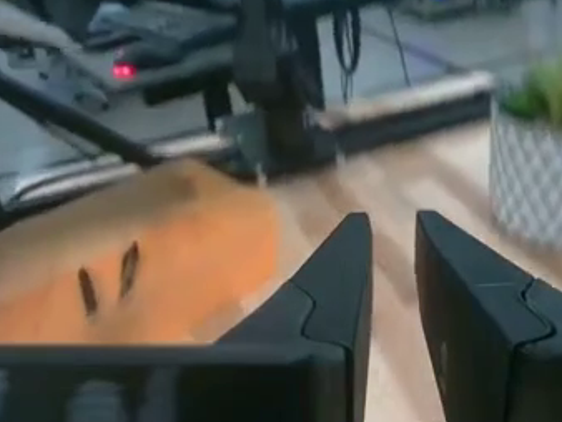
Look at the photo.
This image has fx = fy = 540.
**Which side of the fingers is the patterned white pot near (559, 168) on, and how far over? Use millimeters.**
right by 181 millimeters

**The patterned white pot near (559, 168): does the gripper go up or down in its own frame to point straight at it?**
down

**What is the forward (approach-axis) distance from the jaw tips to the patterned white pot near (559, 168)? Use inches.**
13.3 inches

